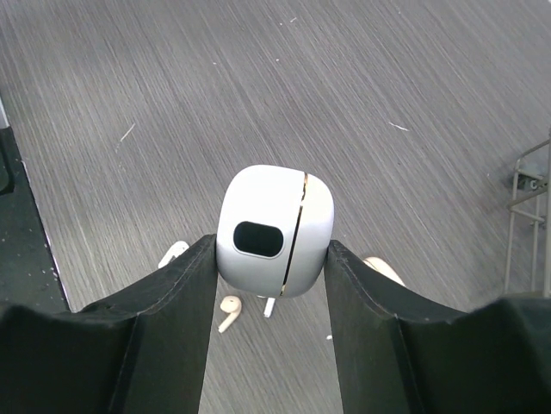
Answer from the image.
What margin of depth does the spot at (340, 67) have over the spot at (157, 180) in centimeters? 6.9 cm.
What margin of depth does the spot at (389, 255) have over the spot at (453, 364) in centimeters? 28.5 cm.
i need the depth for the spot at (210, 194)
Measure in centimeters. 33.0 cm.
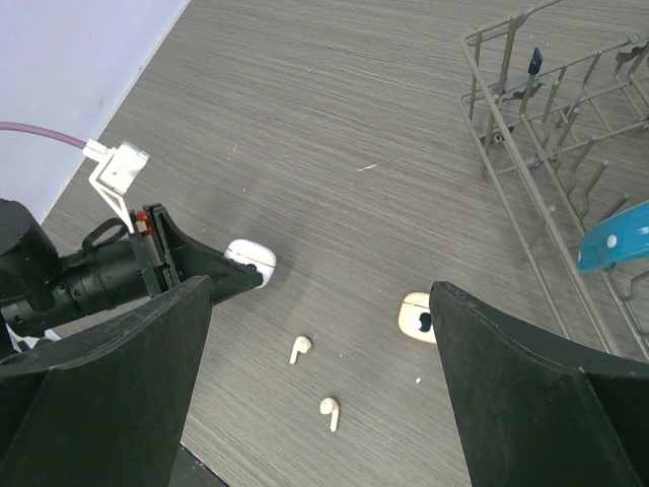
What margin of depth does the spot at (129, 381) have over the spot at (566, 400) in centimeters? 2.4 cm.
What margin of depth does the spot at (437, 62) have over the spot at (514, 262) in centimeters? 9.1 cm.
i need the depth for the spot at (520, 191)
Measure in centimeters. 40.7 cm.
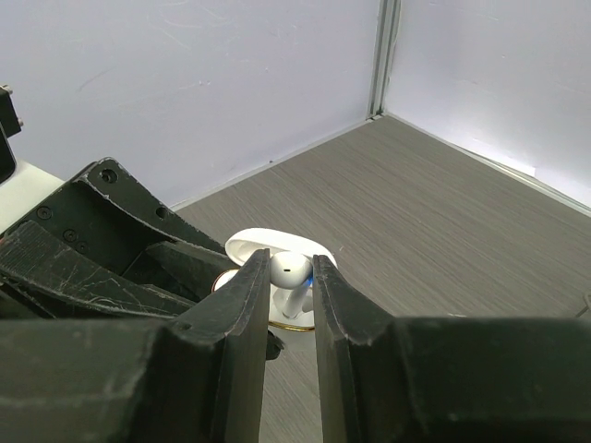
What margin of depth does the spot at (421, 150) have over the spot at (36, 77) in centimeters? 27.5 cm.
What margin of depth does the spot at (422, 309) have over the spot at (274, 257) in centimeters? 32.9 cm.
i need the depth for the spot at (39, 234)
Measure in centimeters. 15.1 cm.
